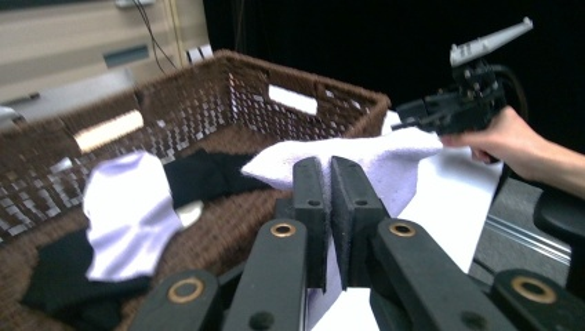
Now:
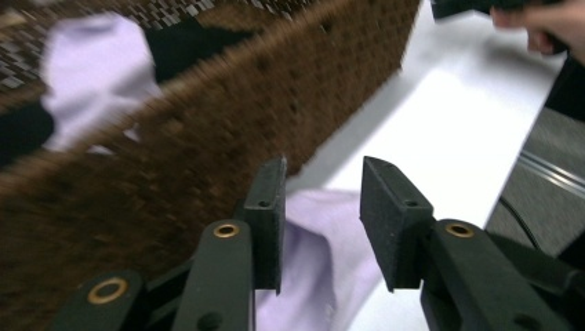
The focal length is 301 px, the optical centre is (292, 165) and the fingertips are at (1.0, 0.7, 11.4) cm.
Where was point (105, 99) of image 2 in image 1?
[134, 229]
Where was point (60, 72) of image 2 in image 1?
[96, 205]
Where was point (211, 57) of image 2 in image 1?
[218, 182]
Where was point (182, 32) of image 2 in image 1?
[192, 160]
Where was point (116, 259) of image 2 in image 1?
out of view
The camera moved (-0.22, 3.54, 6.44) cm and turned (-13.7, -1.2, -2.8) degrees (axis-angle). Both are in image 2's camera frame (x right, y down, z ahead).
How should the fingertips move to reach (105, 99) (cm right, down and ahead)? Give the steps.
Same point in image 1: (134, 229)
Lens distortion: small
Without the rotation = (134, 229) rotated by (13.7, 1.2, 2.8) degrees = (144, 148)
Shift in y = 148 - 99 = 49 px
Pixels from centre = 148 - 165 = -17 px
Depth = (focal length * move down - pixels from centre * move ahead) / shift = (301 * 3.54 - (-17) * 6.44) / 49 = (1065.54 - (-109.48)) / 49 = 1175.02 / 49 = 24.0 cm
Right of the camera ~ -15.1 cm
Down from the camera ~ -5.4 cm
From the fingertips = (right, down, depth) - fingertips = (-15.1, -5.4, 24.0) - (1.0, 0.7, 11.4) = (-16.1, -6.1, 12.6) cm
Would closing now pinch that exact spot? no
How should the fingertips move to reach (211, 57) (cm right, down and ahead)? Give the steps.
Same point in image 1: (218, 182)
Lens distortion: small
Without the rotation = (218, 182) rotated by (13.7, 1.2, 2.8) degrees = (225, 106)
Shift in y = 106 - 57 = 49 px
Pixels from centre = 106 - 165 = -59 px
Depth = (focal length * move down - pixels from centre * move ahead) / shift = (301 * 3.54 - (-59) * 6.44) / 49 = (1065.54 - (-379.96)) / 49 = 1445.5 / 49 = 29.5 cm
Right of the camera ~ -8.0 cm
Down from the camera ~ -10.8 cm
From the fingertips = (right, down, depth) - fingertips = (-8.0, -10.8, 29.5) - (1.0, 0.7, 11.4) = (-9.0, -11.5, 18.1) cm
Would closing now pinch that exact spot? no
